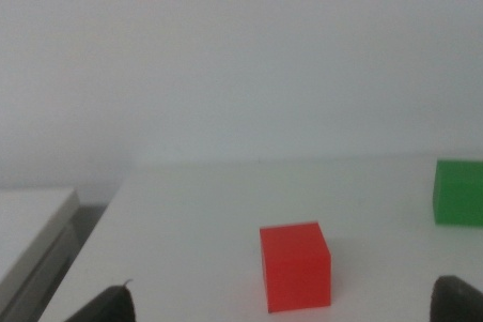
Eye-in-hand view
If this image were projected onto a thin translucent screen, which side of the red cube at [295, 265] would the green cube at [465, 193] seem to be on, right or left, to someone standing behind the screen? Left
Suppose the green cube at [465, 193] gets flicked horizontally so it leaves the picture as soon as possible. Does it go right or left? Right
